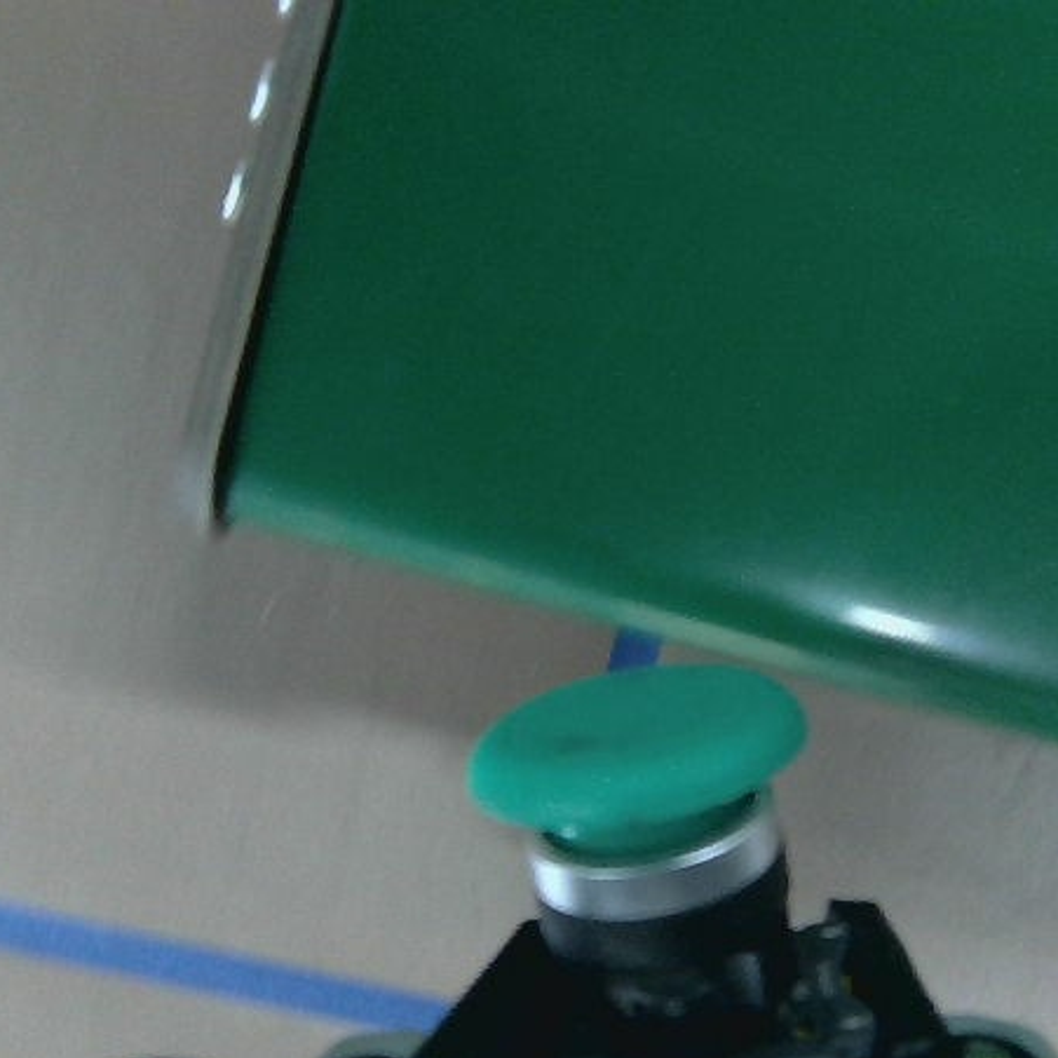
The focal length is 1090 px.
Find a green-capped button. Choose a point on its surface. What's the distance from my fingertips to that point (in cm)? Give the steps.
Where the fingertips would meet: pixel (700, 957), depth ≈ 16.0 cm
Green-capped button: pixel (622, 763), depth ≈ 11.5 cm
Forward = object depth - fingertip depth = 11.5 - 16.0 = -4.5 cm
Right of the fingertips ≈ -1.2 cm
Down from the fingertips ≈ -3.7 cm
Distance = sqrt(forward^2 + right^2 + down^2) = sqrt((-4.5)^2 + (-1.2)^2 + (-3.7)^2) = 5.9 cm
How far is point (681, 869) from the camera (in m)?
0.11
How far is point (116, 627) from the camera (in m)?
0.22
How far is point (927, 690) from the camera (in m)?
0.16
